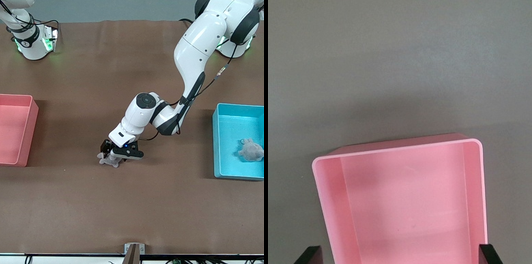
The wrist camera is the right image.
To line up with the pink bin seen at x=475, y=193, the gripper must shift right.
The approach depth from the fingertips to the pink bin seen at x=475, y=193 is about 259 mm.
